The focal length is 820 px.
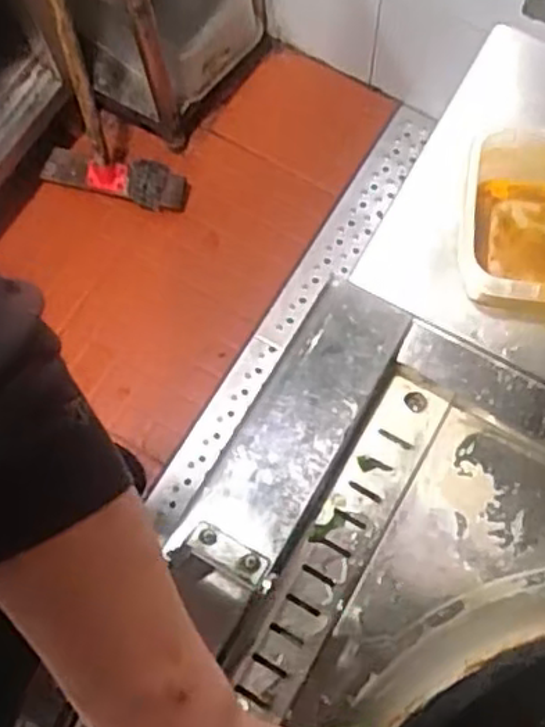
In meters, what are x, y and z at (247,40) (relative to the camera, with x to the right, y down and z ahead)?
(-0.047, -0.610, 1.521)

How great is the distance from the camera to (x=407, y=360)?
68.4 centimetres

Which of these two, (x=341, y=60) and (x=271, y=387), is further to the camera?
(x=341, y=60)

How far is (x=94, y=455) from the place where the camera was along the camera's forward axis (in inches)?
15.29

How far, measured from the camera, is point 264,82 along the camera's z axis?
1.63 metres

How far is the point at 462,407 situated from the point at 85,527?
408mm

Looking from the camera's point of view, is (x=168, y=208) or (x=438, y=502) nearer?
(x=438, y=502)

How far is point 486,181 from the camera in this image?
694mm

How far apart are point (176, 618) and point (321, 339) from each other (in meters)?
0.33

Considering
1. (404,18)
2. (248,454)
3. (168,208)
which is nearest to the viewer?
(248,454)

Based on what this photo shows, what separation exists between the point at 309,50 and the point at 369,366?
1.18m

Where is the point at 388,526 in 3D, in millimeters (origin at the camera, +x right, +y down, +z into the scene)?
(94, 130, 669)

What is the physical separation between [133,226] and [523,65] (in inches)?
39.45

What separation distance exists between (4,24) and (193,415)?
0.71 m

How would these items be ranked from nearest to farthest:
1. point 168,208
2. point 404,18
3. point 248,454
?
point 248,454 < point 404,18 < point 168,208

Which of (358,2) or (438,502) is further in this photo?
(358,2)

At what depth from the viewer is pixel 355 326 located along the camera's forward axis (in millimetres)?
660

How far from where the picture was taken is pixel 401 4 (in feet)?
4.58

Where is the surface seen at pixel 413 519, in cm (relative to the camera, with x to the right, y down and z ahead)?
(11.5, 12.5, 67.0)

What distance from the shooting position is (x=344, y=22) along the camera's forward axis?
152.2 cm

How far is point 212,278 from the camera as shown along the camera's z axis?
1575mm

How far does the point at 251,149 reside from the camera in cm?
163.0

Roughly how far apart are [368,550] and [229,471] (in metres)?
0.13
